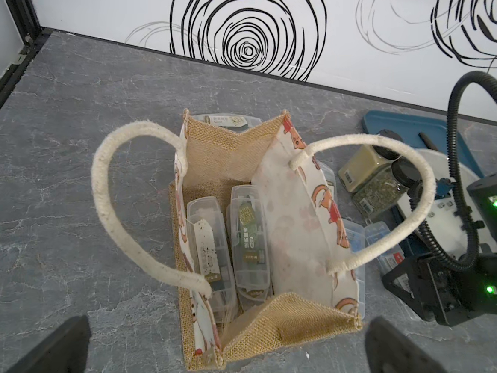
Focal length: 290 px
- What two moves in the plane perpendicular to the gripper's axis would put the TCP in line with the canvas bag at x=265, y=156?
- Right by 51 mm / down by 76 mm
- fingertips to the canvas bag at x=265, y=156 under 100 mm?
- Nope
